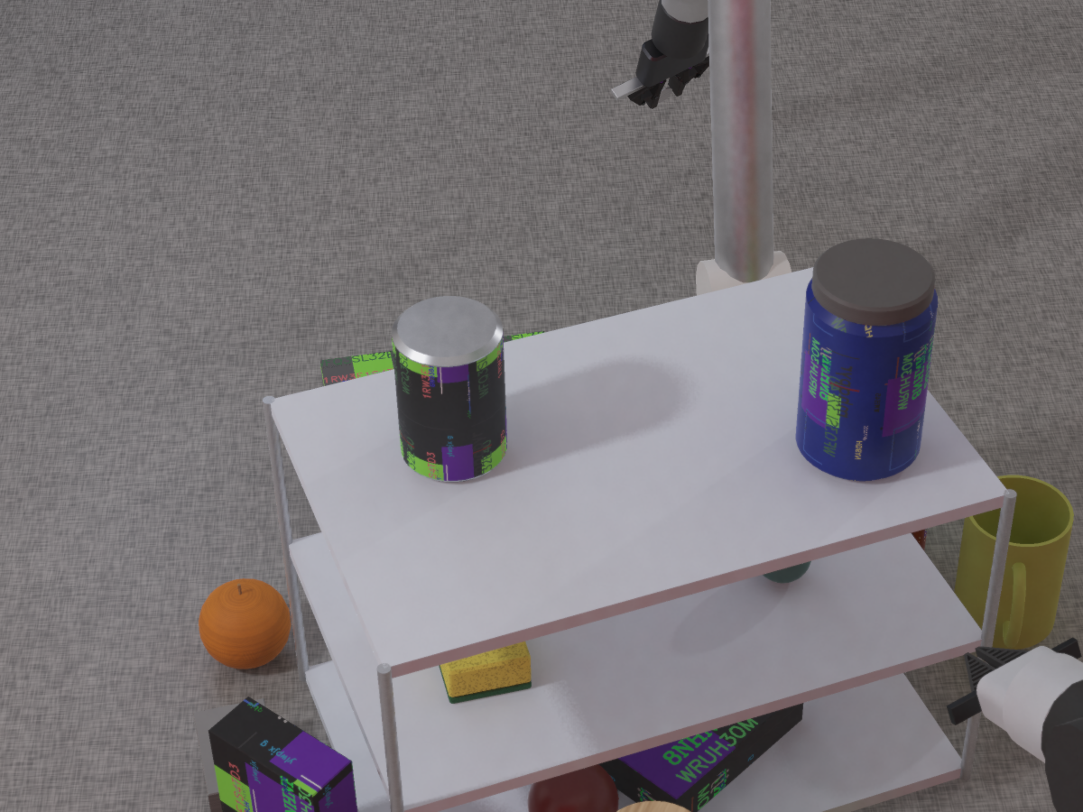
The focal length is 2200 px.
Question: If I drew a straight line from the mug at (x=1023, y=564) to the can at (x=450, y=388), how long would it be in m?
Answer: The vector from the mug at (x=1023, y=564) to the can at (x=450, y=388) has a length of 0.53 meters.

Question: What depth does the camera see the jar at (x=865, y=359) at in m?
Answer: The jar at (x=865, y=359) lies at roughly 1.42 meters from the camera.

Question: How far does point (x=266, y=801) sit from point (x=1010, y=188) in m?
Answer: The 3D distance between point (x=1010, y=188) and point (x=266, y=801) comes to 1.13 meters.

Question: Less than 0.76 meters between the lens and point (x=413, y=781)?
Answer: No.

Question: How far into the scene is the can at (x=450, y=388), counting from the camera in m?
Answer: From the viewpoint of this photo, the can at (x=450, y=388) is 1.45 meters away.

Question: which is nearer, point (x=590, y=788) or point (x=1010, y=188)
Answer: Of the two, point (x=590, y=788) and point (x=1010, y=188), the one nearest the camera is point (x=590, y=788).

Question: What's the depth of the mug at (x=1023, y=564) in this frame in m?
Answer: The image puts the mug at (x=1023, y=564) at a depth of 1.71 meters.

